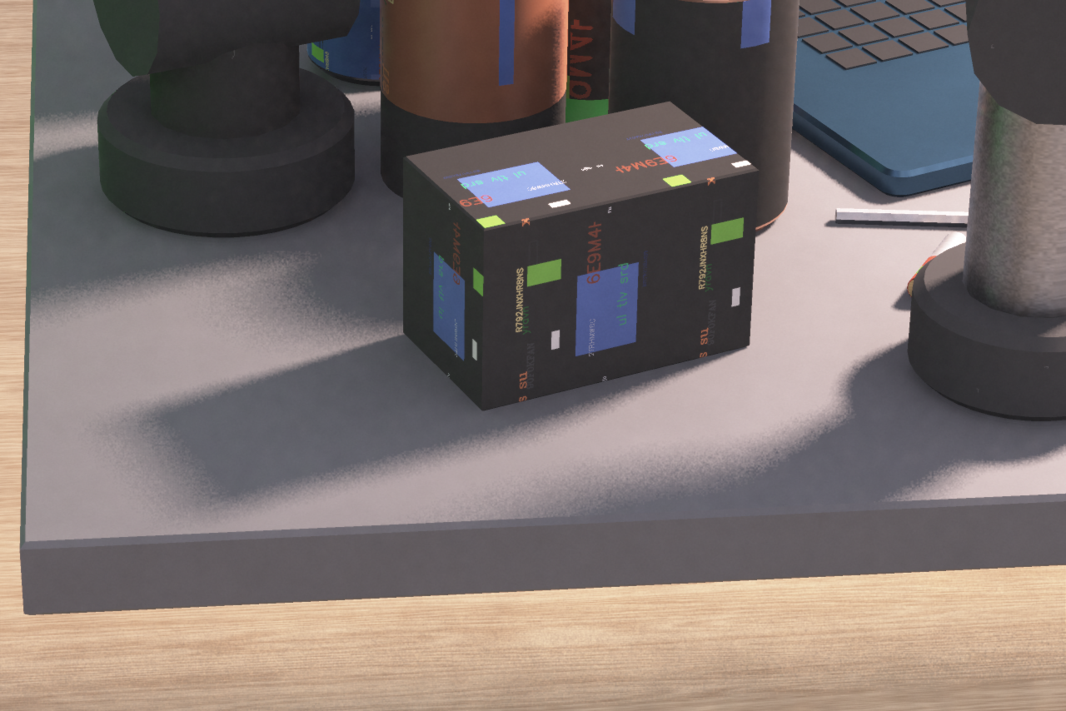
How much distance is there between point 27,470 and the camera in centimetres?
123.1

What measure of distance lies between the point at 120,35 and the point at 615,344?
0.248m

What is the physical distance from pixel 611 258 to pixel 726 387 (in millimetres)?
68

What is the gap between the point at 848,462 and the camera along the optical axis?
4.088 ft

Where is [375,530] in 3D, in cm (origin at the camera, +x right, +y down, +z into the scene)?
(-5.4, 6.0, 120.3)

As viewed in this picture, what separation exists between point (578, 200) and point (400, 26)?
166 mm

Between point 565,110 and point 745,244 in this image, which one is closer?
point 745,244

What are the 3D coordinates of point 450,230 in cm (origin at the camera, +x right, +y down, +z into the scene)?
(-3.0, -4.5, 126.2)

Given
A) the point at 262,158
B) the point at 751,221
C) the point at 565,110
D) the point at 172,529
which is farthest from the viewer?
the point at 565,110

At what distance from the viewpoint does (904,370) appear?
1306 mm

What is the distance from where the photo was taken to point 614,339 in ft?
4.221

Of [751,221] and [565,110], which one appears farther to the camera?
[565,110]

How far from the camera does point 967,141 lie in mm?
1452

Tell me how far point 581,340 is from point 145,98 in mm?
246

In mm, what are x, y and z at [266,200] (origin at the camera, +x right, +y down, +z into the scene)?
(-106, -61, 1383)

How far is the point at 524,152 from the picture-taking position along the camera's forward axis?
4.236 feet

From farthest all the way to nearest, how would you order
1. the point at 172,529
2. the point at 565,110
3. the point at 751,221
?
the point at 565,110 → the point at 751,221 → the point at 172,529

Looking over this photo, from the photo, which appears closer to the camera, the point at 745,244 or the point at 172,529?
the point at 172,529

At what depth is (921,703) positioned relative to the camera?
2559 millimetres

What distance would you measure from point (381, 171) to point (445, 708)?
1150 mm

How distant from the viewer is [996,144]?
1.248 m

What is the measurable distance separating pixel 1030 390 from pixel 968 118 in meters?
0.237

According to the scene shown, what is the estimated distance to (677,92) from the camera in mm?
1361
